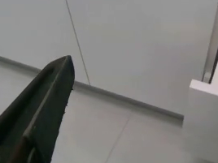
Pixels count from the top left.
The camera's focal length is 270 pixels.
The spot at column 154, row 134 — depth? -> Approximately 88.6 centimetres.
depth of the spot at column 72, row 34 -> 77.9 centimetres or so.
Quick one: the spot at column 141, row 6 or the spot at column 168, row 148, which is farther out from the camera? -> It would be the spot at column 168, row 148.
